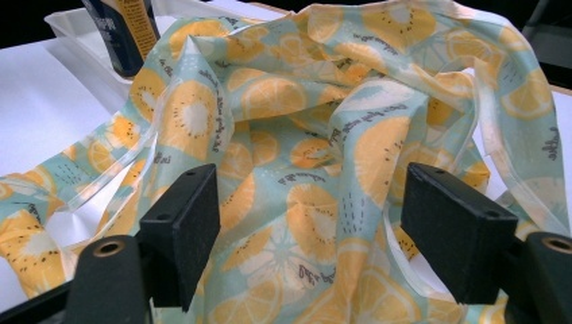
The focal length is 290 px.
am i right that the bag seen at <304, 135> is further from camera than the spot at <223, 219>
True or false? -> true
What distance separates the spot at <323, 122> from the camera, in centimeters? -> 24.1 centimeters
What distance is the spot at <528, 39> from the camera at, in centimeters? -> 128.2 centimeters
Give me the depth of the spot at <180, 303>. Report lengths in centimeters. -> 6.8 centimeters
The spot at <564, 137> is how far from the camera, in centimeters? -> 25.8 centimeters
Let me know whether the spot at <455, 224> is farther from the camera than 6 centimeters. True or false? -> true
